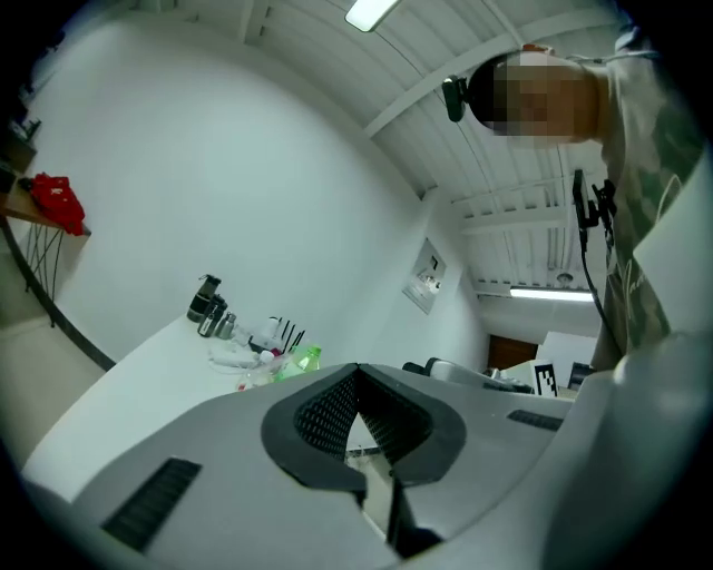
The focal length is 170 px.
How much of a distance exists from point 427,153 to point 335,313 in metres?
1.766

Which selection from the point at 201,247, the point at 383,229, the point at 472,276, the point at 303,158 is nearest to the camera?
the point at 201,247

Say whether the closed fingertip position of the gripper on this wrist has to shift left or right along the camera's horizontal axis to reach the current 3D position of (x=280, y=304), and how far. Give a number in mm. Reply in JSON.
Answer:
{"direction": "left", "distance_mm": 493}

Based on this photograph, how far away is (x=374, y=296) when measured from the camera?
55.87 inches

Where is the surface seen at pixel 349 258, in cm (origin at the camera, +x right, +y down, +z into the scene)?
(-4.8, -18.4, 127.6)

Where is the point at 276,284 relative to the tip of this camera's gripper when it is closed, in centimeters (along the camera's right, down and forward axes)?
(-50.6, -4.3, 90.0)

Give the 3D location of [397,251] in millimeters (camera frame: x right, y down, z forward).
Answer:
(393, -301, 1546)

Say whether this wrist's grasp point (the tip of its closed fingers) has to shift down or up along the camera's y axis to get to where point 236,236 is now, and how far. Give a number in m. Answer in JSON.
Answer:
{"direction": "up", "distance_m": 0.328}

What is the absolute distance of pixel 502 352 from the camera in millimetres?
3475

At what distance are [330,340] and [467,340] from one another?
2828 mm

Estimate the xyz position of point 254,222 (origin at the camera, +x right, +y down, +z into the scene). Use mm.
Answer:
(-616, -372, 906)

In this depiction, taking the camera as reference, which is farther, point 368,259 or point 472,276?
point 472,276

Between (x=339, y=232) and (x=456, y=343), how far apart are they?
2.580m

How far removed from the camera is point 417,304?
1432mm

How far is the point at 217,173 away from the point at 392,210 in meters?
1.405

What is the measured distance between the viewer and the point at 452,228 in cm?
175.0

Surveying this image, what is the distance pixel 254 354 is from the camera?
74.2cm

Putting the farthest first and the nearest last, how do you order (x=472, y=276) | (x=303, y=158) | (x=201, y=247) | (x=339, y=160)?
(x=472, y=276), (x=339, y=160), (x=303, y=158), (x=201, y=247)

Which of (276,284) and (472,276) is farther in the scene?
(472,276)

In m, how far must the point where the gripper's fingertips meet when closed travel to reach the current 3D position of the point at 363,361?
1.164

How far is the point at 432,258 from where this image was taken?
5.004 ft

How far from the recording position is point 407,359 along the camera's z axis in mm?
1424

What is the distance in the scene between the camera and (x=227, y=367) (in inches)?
20.59

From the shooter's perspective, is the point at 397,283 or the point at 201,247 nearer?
the point at 201,247

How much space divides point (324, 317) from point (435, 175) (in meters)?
1.837

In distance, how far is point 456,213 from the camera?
1.808 m

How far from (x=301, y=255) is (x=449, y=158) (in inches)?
65.45
